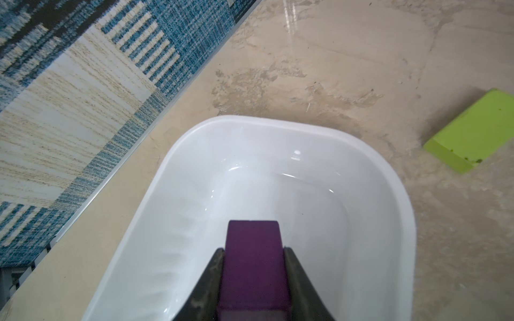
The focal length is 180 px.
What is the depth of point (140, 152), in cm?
26.1
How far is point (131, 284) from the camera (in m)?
0.142
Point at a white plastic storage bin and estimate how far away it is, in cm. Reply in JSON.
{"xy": [211, 131], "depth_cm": 15.1}
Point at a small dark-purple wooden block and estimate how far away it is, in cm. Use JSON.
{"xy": [252, 263], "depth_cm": 8.4}
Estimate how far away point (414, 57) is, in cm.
18.5
